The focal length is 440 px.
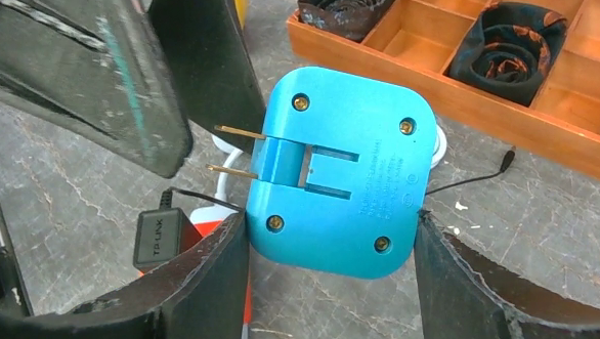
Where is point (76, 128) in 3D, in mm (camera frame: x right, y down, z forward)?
(-59, -11, 122)

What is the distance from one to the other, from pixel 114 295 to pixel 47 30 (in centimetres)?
7.4

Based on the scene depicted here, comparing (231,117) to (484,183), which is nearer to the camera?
(231,117)

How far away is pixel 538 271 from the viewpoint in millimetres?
338

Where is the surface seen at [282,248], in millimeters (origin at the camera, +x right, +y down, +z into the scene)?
(-5, 25, 142)

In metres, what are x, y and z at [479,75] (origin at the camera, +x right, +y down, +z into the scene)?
(0.165, -0.086, 0.393)

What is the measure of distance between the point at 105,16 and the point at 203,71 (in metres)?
0.081

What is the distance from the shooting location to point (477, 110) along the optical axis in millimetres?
393

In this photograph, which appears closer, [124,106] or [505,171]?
[124,106]

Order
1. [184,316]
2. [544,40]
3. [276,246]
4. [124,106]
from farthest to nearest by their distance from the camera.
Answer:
[544,40]
[276,246]
[124,106]
[184,316]

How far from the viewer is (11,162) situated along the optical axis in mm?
487

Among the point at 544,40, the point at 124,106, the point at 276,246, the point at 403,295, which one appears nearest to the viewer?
the point at 124,106

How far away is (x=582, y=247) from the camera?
34.1 cm

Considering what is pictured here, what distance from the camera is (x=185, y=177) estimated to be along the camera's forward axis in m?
0.440

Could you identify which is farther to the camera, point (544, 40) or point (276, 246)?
point (544, 40)

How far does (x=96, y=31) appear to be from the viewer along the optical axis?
0.117 m

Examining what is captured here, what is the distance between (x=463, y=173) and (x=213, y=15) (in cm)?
28.3

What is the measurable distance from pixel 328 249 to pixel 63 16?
0.321 feet

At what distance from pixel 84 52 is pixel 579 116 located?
0.428 metres

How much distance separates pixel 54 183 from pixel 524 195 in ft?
1.478

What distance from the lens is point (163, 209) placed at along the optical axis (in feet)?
0.875

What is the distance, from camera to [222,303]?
106mm

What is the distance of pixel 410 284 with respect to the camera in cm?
35.1
